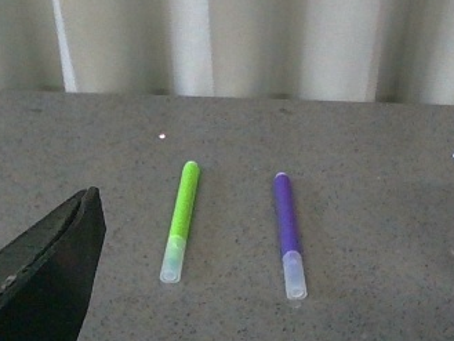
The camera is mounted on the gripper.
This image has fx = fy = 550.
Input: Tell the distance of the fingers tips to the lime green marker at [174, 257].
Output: 0.351 meters.
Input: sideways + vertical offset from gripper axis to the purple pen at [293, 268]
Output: Right by 0.009 meters; down by 0.256 meters.
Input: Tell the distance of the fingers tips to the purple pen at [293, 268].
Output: 0.339 meters.
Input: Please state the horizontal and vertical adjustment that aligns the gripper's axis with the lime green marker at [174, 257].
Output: Left by 0.083 meters; down by 0.252 meters.
